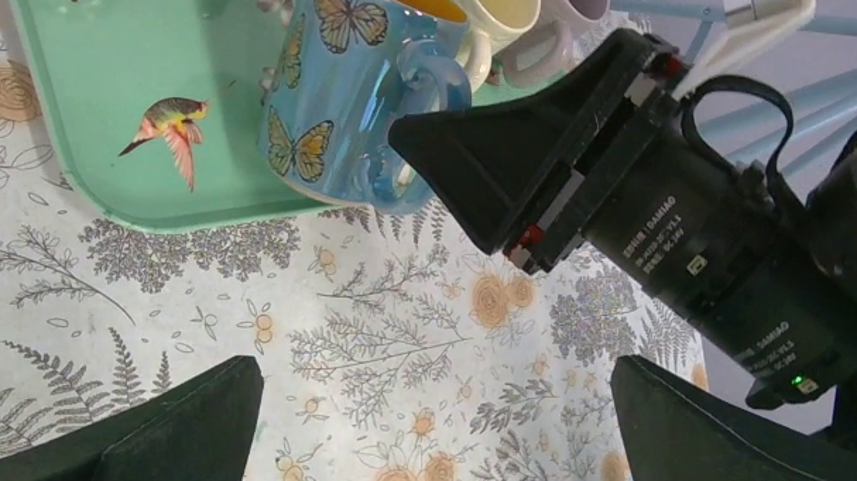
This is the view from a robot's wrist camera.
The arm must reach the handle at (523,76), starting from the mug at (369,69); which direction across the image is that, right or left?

right

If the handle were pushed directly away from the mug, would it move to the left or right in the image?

right

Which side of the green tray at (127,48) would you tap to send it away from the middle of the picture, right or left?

right

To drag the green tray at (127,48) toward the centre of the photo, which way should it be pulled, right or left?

right

